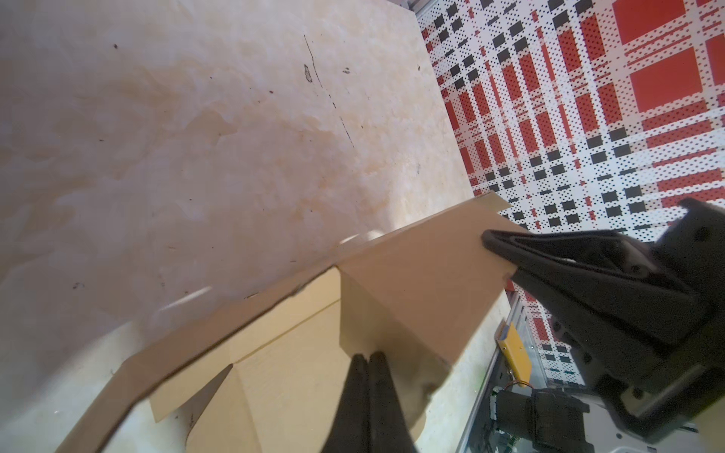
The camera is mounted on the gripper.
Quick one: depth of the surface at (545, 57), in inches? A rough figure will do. 20 inches.
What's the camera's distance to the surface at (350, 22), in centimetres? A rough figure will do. 40 centimetres.
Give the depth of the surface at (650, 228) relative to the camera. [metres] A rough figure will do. 0.50 metres.
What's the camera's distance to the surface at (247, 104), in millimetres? 261 millimetres.
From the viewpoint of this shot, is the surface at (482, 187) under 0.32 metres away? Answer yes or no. No.
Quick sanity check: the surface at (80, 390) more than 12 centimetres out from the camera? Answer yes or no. Yes.
